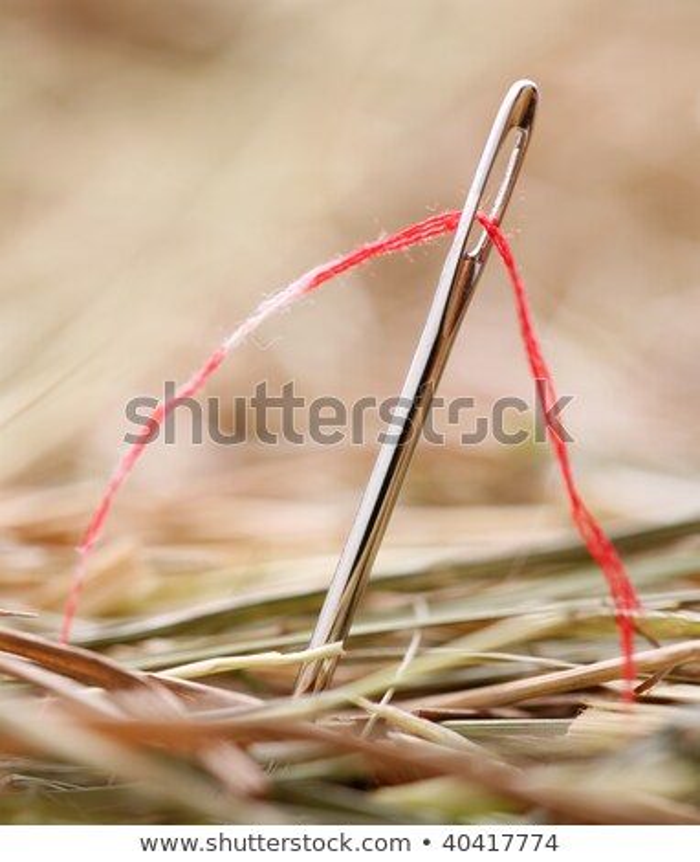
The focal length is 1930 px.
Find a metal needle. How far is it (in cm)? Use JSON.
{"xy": [422, 384], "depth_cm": 9.5}
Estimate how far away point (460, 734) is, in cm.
9.6
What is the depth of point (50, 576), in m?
0.124
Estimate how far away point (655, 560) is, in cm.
11.5
